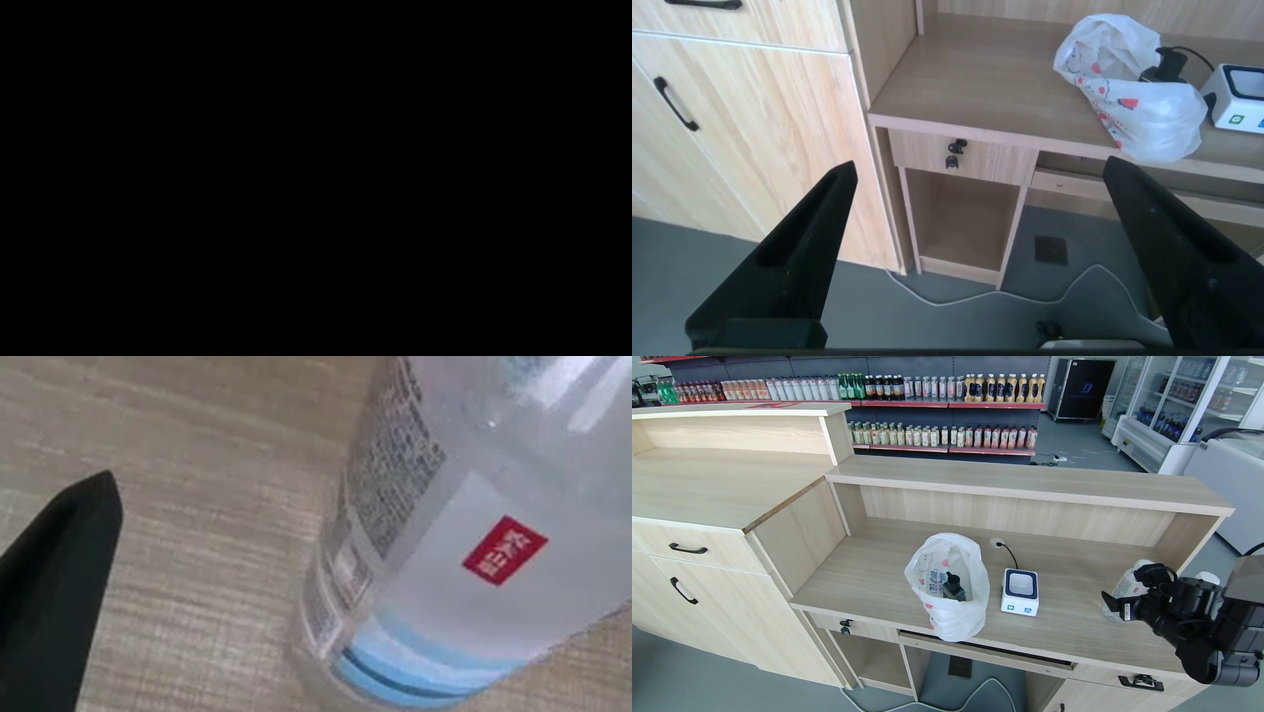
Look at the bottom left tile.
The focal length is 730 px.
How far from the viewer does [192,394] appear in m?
0.252

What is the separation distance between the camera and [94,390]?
0.247 meters

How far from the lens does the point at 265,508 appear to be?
0.791 ft

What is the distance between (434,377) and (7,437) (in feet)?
0.597

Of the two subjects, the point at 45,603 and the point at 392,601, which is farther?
the point at 392,601

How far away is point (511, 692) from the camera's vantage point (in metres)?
0.233

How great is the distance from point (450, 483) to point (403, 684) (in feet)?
0.248

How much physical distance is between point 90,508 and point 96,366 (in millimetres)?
157

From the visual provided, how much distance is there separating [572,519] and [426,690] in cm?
8.6

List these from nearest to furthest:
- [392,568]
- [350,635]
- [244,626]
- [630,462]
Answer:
[630,462], [392,568], [350,635], [244,626]

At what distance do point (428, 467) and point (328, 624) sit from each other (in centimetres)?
7.5

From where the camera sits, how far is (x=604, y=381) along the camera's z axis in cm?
7.8

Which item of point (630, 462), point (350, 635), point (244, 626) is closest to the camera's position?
point (630, 462)

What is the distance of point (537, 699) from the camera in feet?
0.765

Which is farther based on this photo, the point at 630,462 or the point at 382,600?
the point at 382,600

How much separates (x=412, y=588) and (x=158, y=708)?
115 mm

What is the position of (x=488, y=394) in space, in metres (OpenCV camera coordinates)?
(0.021, -0.017, 0.088)

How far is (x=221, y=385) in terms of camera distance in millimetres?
255

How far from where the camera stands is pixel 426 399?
3.84 inches

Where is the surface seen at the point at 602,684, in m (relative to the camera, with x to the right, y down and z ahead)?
(0.095, 0.050, 0.238)

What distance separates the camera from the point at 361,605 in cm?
14.7

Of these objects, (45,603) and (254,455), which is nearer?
(45,603)

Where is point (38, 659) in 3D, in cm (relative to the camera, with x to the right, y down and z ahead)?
(-3.4, 1.5, 8.9)
